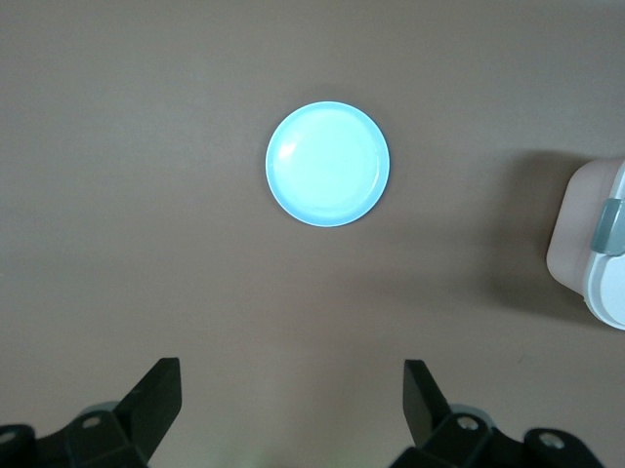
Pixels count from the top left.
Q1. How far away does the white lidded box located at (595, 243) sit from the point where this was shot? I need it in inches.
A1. 17.5 in

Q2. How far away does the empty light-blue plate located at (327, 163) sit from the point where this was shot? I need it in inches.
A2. 22.8 in

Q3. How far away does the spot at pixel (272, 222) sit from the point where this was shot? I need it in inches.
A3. 23.7 in

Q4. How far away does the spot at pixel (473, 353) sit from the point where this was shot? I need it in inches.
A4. 24.7 in

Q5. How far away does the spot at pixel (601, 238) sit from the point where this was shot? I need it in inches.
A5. 17.3 in

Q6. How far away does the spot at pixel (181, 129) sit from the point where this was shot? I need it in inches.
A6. 22.9 in

